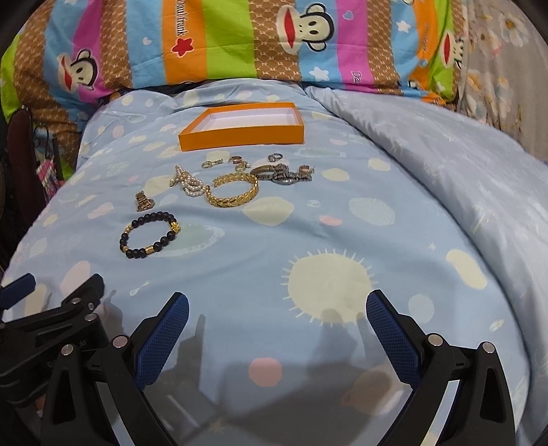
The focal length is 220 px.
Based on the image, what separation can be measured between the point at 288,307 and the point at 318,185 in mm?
147

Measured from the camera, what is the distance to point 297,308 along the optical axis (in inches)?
5.31

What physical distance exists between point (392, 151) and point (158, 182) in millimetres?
345

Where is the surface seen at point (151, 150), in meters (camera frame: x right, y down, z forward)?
(-0.236, -0.141, 0.361)

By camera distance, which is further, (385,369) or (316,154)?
(316,154)

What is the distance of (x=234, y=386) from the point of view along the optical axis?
0.097 meters

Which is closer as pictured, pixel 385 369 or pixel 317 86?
pixel 385 369

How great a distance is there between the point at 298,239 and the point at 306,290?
0.048m

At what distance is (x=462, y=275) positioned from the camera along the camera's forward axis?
0.139 metres

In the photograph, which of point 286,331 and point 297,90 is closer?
point 286,331

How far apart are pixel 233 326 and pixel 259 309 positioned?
2.0 cm

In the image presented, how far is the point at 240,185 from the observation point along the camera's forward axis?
0.800 ft

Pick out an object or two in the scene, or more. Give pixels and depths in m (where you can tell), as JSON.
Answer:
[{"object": "pearl bracelet", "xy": [189, 182]}, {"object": "empty orange box", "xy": [246, 127], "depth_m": 0.320}, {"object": "black-and-gold bead bracelet", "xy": [150, 236]}, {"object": "striped monkey-print pillow", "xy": [240, 36]}, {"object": "grey-blue quilt", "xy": [454, 164], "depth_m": 0.244}, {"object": "gold chain bangle", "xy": [234, 194]}]

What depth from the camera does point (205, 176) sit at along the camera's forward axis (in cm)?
26.6

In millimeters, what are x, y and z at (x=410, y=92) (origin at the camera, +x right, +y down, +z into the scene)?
(523, -517, 626)

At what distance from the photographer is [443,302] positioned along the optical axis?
12.4cm

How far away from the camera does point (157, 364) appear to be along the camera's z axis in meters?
0.066

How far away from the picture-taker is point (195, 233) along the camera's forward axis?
18.9 cm
